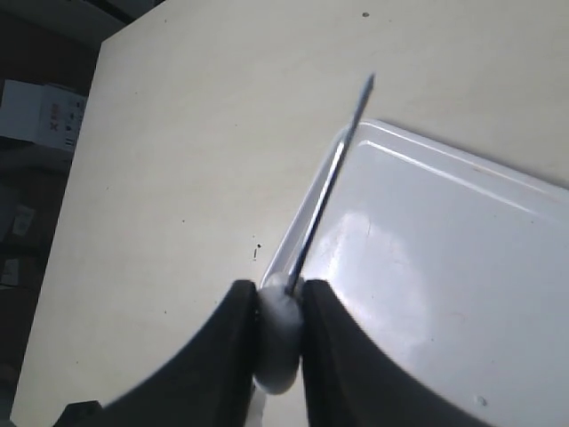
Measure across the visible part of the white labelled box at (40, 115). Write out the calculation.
Real span ≈ 19.6 cm
Opposite edges: (34, 143), (47, 84)
Apparent span = √((47 - 34)² + (143 - 84)²) = 60 px
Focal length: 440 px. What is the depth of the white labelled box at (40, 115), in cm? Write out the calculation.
Distance from the camera = focal length × real span / apparent span = 440 × 19.6 / 60 = 143.7 cm
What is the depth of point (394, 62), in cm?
36.5
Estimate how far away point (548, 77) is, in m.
0.279
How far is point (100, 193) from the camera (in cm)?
71.1
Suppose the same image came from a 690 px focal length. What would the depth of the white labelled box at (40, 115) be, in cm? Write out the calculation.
Distance from the camera = focal length × real span / apparent span = 690 × 19.6 / 60 = 225.4 cm
